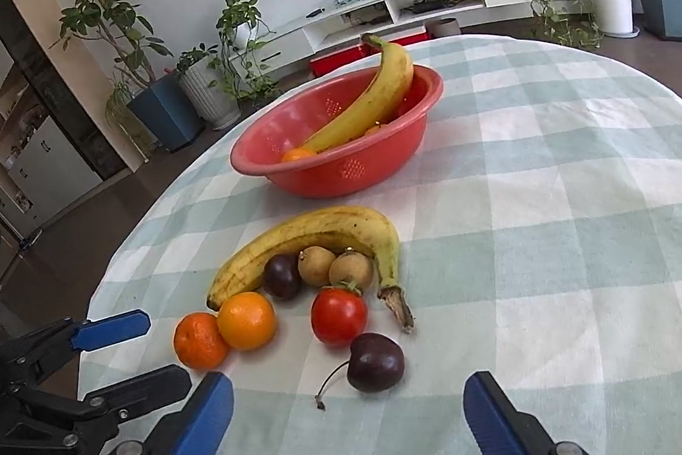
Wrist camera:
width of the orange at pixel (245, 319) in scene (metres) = 0.04
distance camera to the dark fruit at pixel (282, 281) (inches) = 9
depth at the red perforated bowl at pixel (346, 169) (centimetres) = 26
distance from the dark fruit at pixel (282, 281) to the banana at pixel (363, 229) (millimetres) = 61
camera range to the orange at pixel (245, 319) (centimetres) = 21
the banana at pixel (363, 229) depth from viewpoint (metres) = 0.22
